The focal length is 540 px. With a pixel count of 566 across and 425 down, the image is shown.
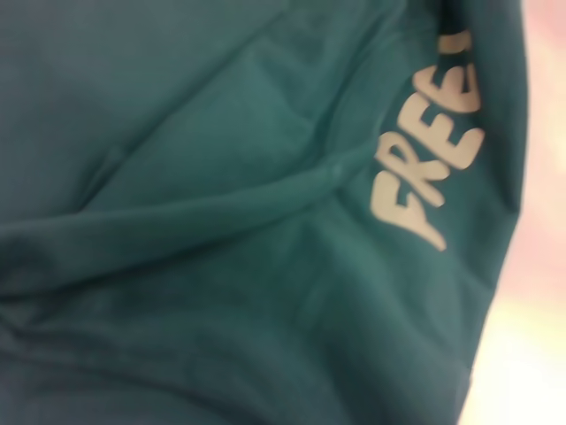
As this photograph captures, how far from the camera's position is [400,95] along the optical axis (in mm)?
318

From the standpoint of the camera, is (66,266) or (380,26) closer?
(66,266)

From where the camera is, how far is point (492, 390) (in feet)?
0.840

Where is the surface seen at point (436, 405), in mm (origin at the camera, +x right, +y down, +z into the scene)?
(64, 76, 217)

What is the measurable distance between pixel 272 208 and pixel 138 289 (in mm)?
63

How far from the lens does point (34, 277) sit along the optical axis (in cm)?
18.6

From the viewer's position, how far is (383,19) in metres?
0.331

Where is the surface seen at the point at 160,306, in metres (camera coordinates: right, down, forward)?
(-0.043, 0.034, 0.201)

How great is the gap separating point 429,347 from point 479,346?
50 mm

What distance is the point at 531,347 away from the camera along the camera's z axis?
0.279 meters

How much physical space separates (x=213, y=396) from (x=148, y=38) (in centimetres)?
16.5

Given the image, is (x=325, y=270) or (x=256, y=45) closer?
(x=325, y=270)

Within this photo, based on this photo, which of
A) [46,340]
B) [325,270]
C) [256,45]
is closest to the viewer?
[46,340]

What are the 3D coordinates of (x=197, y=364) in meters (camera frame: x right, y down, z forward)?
(-0.029, 0.054, 0.195)

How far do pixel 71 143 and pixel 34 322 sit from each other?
0.071m

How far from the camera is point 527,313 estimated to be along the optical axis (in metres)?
0.289

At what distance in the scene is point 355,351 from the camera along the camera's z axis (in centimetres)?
21.4

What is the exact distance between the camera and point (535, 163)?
1.166ft

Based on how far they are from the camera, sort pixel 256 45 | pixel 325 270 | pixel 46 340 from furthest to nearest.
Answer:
pixel 256 45 > pixel 325 270 > pixel 46 340

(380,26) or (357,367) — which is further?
(380,26)

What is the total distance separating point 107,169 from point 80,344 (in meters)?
0.069

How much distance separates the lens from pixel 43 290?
18.8 centimetres

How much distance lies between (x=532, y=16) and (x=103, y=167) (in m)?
0.394
